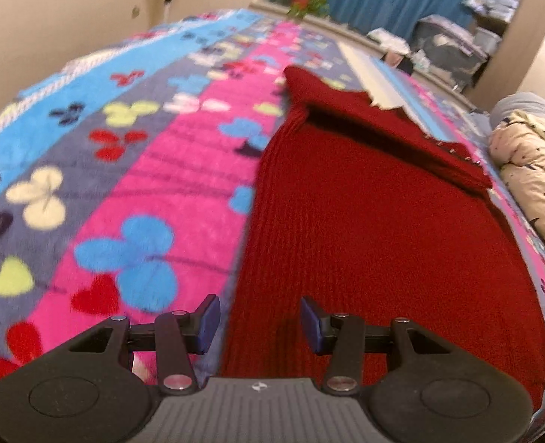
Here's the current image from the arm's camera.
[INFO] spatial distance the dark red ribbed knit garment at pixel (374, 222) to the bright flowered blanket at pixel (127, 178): 0.235 meters
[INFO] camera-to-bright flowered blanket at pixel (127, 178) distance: 0.211 meters
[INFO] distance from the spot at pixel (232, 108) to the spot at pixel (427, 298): 0.323 meters
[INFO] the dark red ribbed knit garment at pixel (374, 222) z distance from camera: 0.268 meters
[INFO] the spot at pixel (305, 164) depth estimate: 0.293 meters
